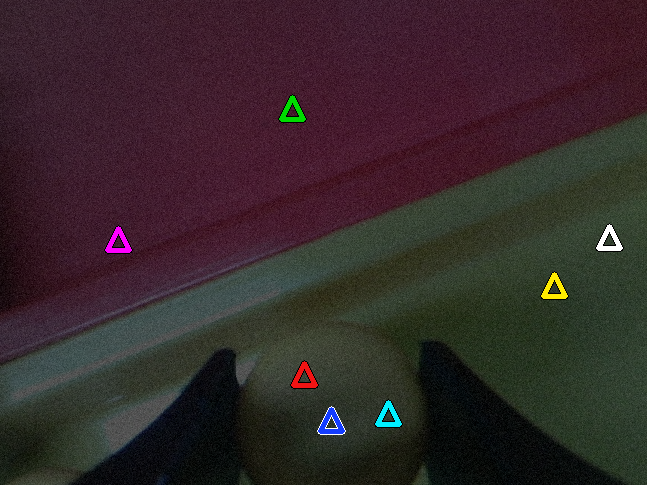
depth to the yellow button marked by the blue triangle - 9.9cm
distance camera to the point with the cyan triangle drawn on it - 9.1cm
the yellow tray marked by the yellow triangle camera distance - 19.3cm
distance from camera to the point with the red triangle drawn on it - 10.4cm
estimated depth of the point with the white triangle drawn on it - 19.5cm
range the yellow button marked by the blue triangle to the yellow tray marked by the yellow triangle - 12.4cm
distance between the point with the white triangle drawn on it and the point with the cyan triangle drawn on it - 14.0cm
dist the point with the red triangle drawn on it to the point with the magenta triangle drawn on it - 12.8cm
